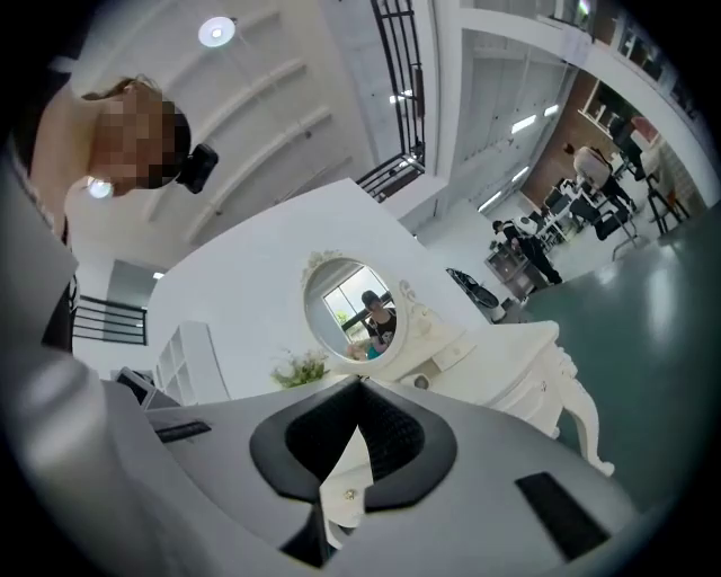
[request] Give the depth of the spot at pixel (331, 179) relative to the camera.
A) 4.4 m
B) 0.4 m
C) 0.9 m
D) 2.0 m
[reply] A)
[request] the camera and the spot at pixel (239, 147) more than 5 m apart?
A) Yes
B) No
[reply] B)
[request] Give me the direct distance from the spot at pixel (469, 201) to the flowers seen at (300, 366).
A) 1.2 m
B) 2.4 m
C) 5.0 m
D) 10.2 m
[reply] C)
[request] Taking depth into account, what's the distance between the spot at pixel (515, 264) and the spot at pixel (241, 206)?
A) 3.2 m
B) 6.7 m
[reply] B)
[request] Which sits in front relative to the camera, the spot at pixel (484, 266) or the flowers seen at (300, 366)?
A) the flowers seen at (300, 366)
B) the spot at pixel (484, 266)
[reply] A)
